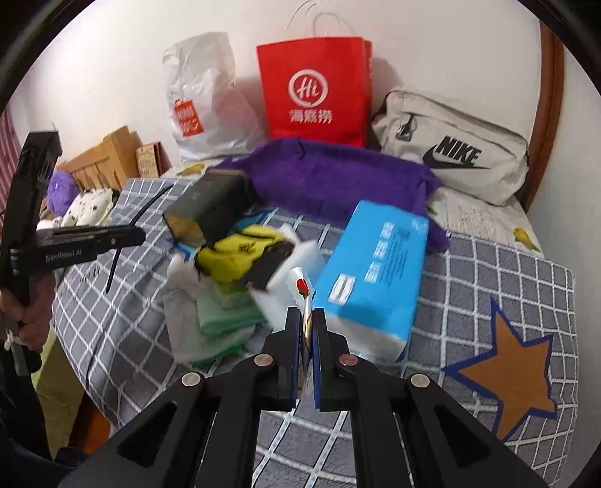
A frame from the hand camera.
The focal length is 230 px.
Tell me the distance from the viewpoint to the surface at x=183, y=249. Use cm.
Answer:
Close to 31.2 cm.
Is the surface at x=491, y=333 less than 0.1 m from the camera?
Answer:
No
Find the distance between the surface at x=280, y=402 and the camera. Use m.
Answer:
Around 0.061 m.
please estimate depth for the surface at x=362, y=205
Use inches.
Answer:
About 10.2 in.
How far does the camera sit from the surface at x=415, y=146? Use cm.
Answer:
The surface at x=415, y=146 sits about 37.3 cm away.
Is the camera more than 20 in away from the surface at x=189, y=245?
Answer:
No
